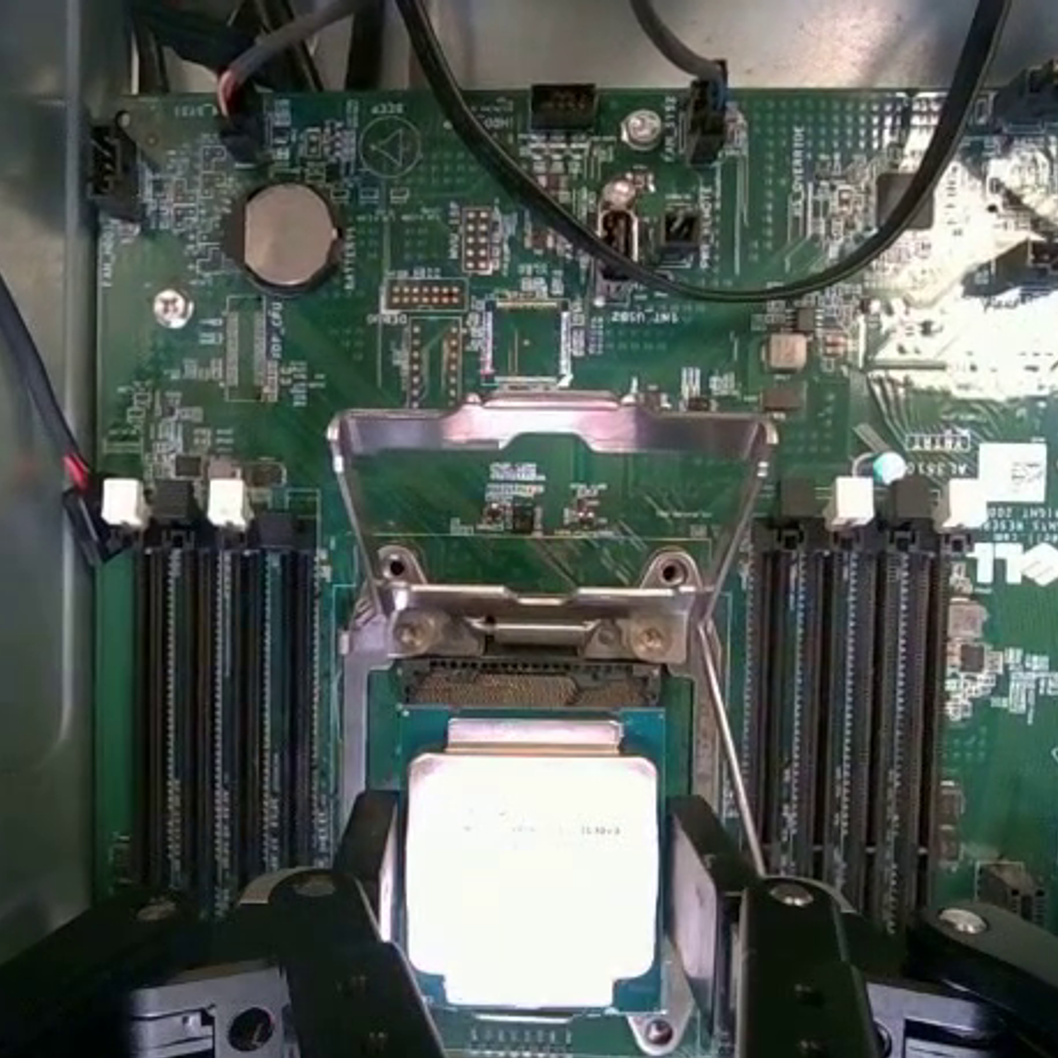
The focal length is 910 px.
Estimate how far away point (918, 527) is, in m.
0.167
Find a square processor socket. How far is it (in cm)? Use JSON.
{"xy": [532, 848], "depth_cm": 13.7}
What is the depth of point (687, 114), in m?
0.174
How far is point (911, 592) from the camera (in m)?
0.179
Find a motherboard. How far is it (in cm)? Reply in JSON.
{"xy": [366, 370], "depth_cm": 18.6}
